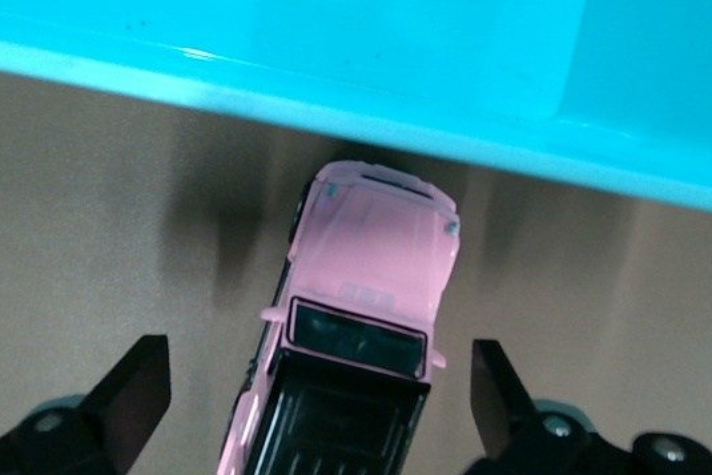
alignment move for the turquoise bin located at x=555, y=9?
=> right 8.1 cm; up 11.1 cm
Give me the side offset to the pink jeep toy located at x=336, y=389, measured from the fingertips.
=> right 0.4 cm
What is the forward (approach-axis) distance from the jaw tips to the turquoise bin?
=> 3.0 cm
